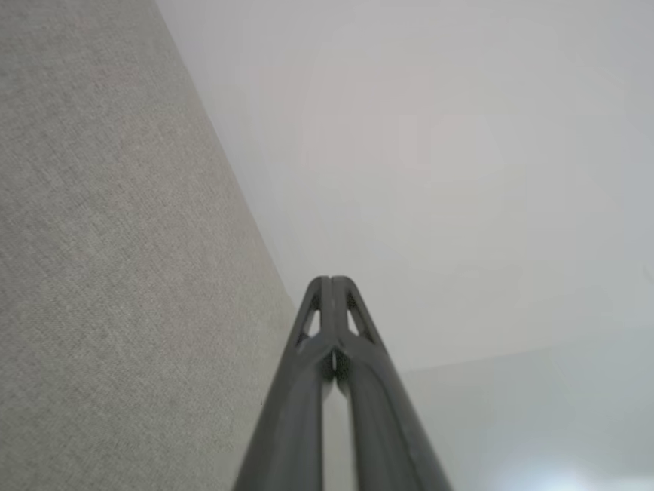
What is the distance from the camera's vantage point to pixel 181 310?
268mm

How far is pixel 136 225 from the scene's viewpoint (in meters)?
0.24

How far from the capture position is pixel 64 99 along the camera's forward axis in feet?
0.69

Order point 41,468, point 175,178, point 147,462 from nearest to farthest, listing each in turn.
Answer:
1. point 41,468
2. point 147,462
3. point 175,178

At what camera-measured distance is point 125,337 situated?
0.709 feet

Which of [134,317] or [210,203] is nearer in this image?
[134,317]

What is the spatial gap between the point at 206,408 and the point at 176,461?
0.04 meters

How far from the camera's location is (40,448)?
16.2 centimetres

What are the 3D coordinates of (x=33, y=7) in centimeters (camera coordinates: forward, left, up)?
(20.2, 16.8, 13.6)

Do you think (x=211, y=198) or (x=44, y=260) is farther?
(x=211, y=198)

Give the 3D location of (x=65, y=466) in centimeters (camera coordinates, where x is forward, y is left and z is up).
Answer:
(17.0, 11.9, -10.1)

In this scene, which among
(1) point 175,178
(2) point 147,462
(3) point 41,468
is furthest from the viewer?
(1) point 175,178

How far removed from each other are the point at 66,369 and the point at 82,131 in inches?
5.31

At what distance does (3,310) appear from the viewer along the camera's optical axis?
0.518 ft

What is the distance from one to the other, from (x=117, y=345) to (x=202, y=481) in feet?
0.39

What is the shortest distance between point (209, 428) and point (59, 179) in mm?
192

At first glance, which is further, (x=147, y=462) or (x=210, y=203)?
(x=210, y=203)

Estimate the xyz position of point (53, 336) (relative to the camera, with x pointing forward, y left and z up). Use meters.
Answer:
(0.176, 0.129, -0.043)

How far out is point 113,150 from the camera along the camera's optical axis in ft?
0.78

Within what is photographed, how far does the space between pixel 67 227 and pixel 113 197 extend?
0.134 ft

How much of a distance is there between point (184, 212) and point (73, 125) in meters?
0.10

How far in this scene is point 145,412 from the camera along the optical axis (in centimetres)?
21.9

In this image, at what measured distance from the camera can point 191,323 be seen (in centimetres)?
27.7
